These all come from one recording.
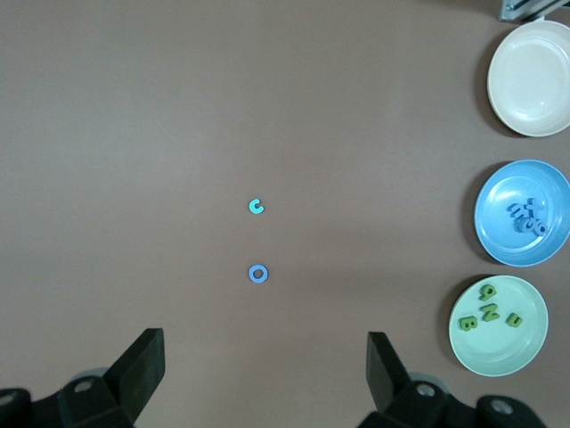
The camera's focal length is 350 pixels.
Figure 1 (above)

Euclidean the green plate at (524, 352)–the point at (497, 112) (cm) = 46.1
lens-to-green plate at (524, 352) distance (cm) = 66.5
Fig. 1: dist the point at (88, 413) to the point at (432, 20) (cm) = 71.9
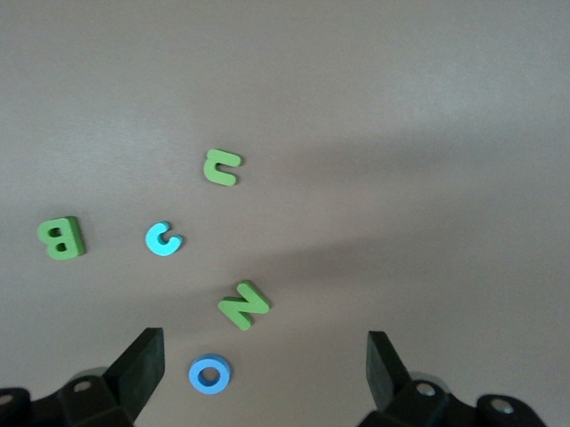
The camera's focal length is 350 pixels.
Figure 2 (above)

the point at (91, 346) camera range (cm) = 27.8
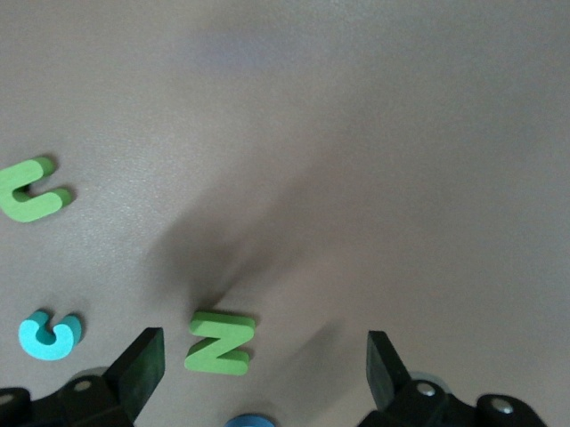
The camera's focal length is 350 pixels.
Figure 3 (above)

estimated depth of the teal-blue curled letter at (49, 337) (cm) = 16.7
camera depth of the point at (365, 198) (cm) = 16.0
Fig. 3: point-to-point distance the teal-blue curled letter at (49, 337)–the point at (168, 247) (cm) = 7.5
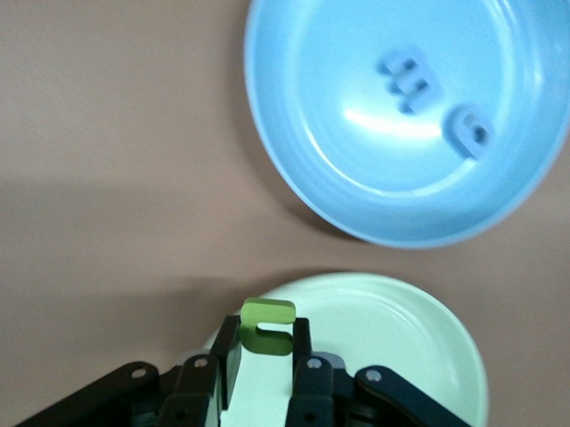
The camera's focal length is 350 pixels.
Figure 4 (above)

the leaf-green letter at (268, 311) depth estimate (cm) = 15.7
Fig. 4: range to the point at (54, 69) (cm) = 17.9
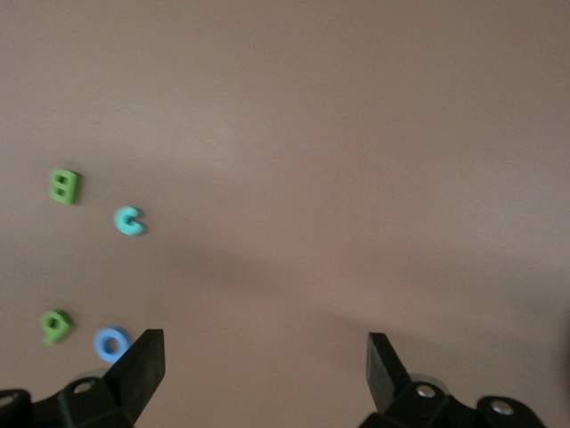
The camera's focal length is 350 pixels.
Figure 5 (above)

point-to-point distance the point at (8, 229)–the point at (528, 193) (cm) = 47.4
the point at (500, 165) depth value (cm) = 26.9
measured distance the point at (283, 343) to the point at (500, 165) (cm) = 23.0
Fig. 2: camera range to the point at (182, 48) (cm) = 24.0
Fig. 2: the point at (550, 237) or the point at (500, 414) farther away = point at (550, 237)
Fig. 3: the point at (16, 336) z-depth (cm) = 16.7
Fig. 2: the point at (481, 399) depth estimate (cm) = 10.0
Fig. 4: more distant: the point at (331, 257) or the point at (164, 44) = point at (331, 257)
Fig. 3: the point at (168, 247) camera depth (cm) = 16.0
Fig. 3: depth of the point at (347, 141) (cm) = 15.2
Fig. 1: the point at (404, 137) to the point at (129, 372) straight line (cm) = 59.9
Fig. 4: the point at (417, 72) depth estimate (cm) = 20.3
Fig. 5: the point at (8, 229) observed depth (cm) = 34.2
